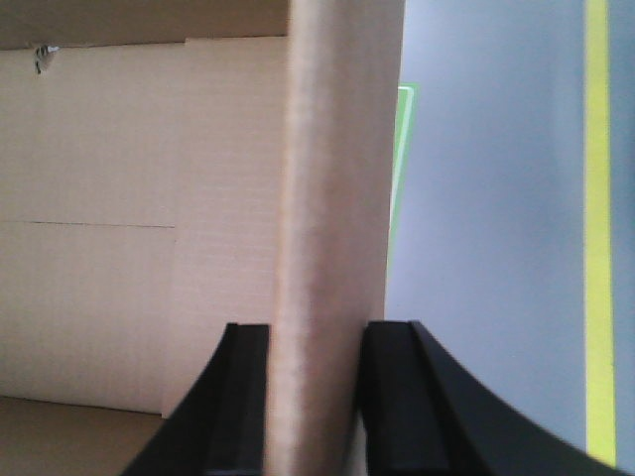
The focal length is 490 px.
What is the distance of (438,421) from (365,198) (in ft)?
0.175

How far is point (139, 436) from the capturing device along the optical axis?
0.298m

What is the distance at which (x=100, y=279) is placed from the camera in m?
0.346

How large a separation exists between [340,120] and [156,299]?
287mm

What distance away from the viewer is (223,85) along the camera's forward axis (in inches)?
12.93

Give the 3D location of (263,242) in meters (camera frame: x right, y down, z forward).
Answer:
(-0.034, 0.014, 0.314)

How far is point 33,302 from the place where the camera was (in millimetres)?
356

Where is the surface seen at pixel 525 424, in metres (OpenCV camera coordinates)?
(0.031, 0.030, 0.072)

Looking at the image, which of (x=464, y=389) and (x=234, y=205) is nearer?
(x=464, y=389)

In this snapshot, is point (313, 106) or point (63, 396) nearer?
point (313, 106)

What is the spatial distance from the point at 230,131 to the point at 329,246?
0.843 feet

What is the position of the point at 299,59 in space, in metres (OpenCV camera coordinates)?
(-0.003, -0.026, 0.080)

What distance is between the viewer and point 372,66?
0.392 ft

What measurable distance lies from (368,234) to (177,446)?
7.0 centimetres

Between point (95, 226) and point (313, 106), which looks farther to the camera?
point (95, 226)

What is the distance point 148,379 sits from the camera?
0.334 metres

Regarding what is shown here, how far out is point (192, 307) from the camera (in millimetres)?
325

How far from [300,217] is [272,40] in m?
0.273

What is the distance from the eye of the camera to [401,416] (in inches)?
3.16

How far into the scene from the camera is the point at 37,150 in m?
0.362

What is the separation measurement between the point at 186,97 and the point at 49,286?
16.7cm
